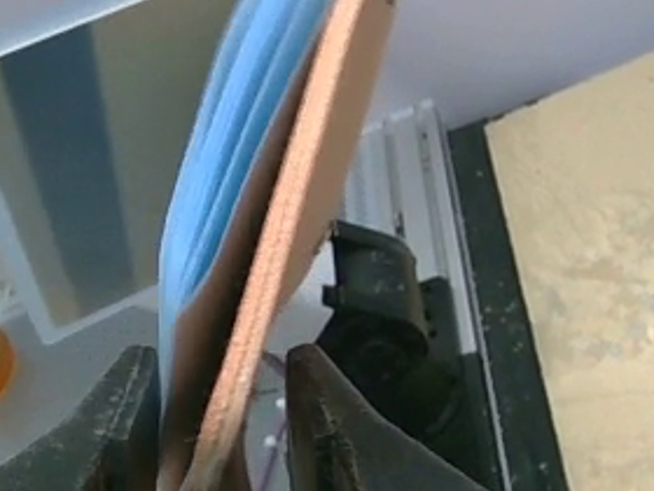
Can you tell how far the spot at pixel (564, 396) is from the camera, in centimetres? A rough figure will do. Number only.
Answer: 58
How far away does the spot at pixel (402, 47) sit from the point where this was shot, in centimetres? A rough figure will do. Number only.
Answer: 77
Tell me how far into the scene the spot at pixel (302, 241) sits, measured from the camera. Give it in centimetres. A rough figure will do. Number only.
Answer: 12
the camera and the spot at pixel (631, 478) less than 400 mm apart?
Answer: no
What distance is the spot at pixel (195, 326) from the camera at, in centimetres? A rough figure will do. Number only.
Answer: 12
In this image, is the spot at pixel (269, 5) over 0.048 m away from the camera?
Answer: yes
